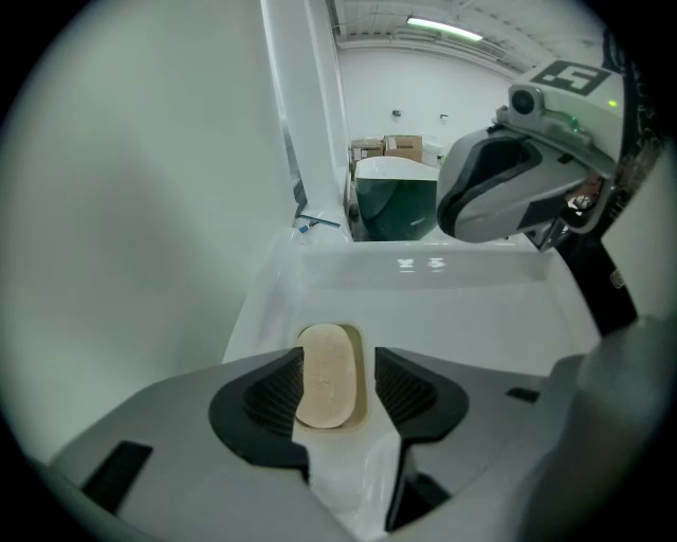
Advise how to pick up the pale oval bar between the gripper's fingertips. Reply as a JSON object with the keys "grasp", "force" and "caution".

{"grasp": "pinch it across its narrow sides", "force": "gentle but firm", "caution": "it may be slippery, so lift it slowly"}

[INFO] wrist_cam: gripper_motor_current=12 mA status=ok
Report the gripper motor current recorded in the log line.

12 mA

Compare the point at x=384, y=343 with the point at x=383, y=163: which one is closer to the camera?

point at x=384, y=343

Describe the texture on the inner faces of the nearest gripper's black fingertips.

Fine parallel ridges

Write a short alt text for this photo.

Robot gripper reaching toward an oval bar in a white basin

